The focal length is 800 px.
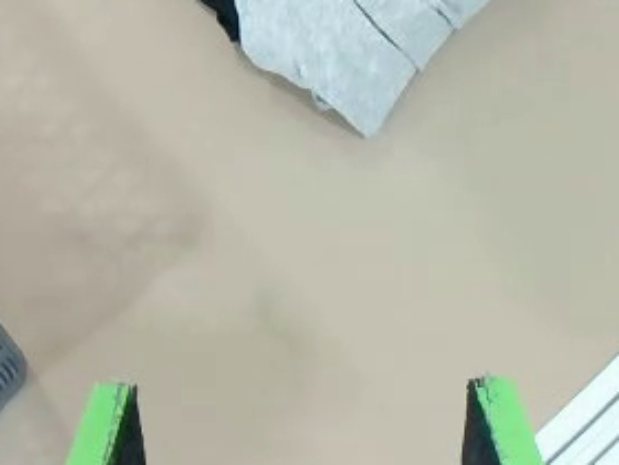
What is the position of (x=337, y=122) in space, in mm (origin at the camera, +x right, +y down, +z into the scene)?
(16, -62, 448)

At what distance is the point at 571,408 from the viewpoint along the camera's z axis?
2.019 feet

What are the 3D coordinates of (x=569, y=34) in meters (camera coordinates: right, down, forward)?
(0.156, -0.116, 0.451)

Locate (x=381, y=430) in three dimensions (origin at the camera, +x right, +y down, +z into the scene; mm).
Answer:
(43, 117, 462)

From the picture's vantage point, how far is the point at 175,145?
44.4 cm

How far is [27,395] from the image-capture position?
45.1cm

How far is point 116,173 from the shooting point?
0.444 meters

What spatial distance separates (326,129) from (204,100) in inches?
2.78

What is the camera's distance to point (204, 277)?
0.451 meters

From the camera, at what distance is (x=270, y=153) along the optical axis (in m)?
0.447

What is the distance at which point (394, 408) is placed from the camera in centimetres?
46.2

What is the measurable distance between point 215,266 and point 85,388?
107 millimetres

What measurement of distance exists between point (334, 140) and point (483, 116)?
0.088 metres

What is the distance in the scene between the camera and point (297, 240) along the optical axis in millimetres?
452

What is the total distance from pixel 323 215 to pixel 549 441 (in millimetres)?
308

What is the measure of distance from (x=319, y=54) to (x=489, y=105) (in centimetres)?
11.4

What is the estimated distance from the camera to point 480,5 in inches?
16.40

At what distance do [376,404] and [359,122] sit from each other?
0.164 m
